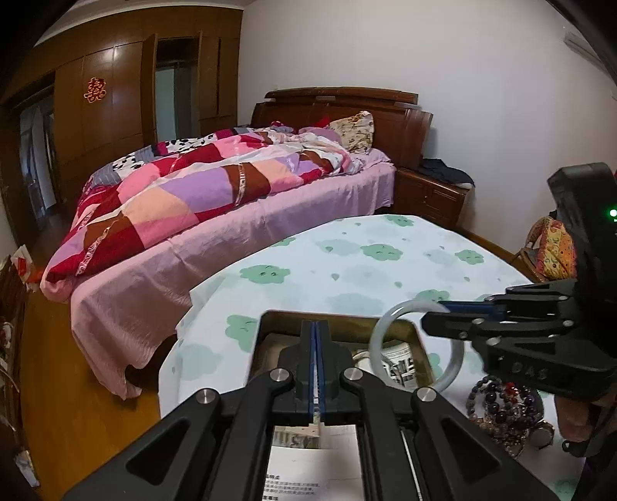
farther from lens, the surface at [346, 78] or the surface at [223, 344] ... surface at [346, 78]
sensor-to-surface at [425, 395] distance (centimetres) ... 6.3
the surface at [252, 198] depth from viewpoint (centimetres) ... 87.7
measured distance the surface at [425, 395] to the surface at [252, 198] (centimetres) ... 90.8
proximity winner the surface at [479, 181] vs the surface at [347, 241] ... surface at [347, 241]
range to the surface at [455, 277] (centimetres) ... 33.1
